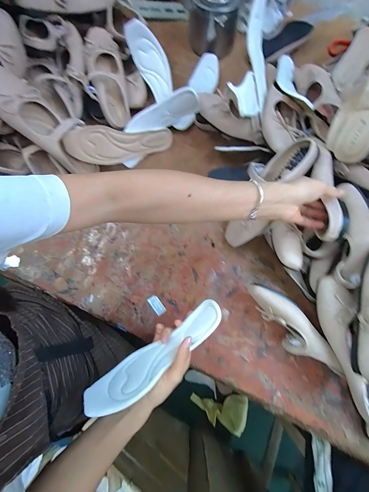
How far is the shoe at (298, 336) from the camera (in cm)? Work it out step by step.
Opposite edges: (264, 287), (337, 375)
Real size across the view: about 21.6 cm
Size in the image = sqrt((337 - 264)^2 + (375 - 287)^2) = 114 px
Focal length: about 210 px
Distance from the camera = focal length * real size / size in the image = 210 * 21.6 / 114 = 39.8 cm
